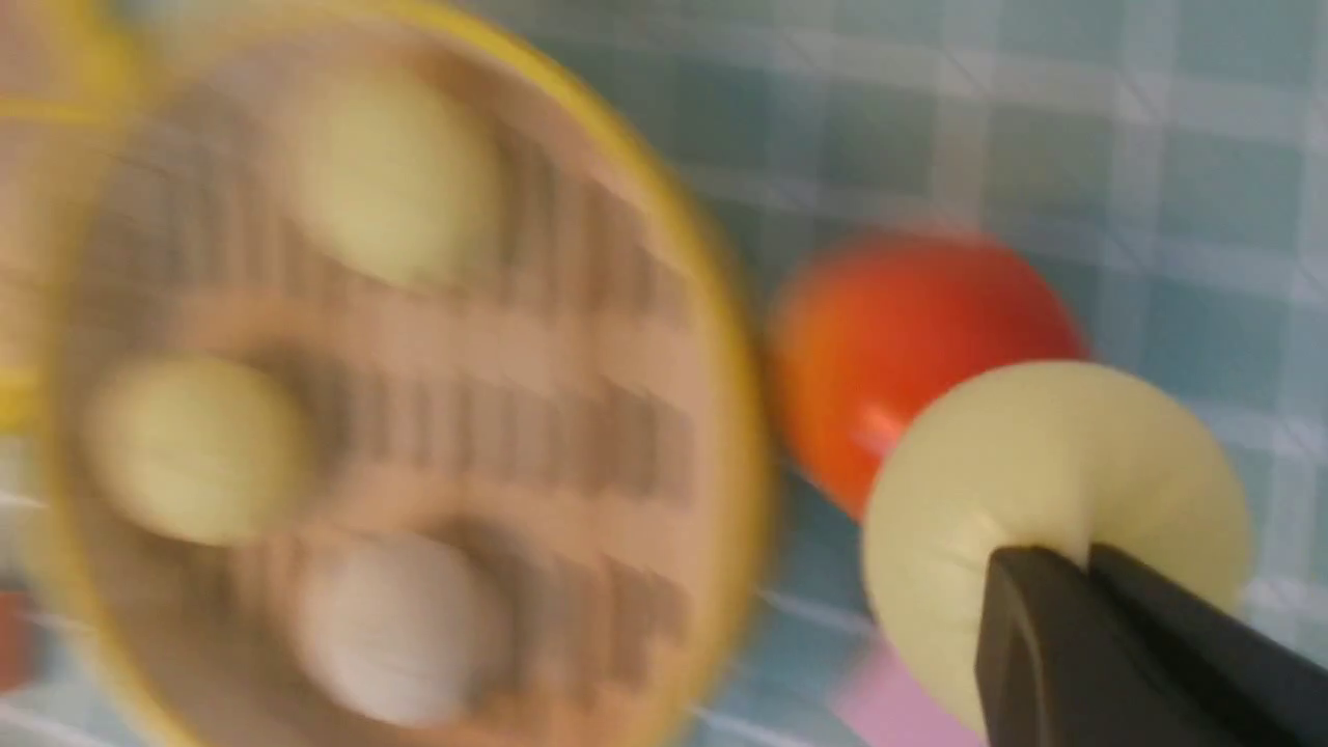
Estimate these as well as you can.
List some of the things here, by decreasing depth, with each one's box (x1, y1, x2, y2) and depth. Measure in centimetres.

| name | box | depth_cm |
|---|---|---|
| red block | [0, 591, 32, 693] | 34.0 |
| yellow rimmed basket | [35, 0, 775, 747] | 28.5 |
| white ball | [299, 534, 506, 727] | 26.1 |
| red ball | [773, 233, 1087, 520] | 22.6 |

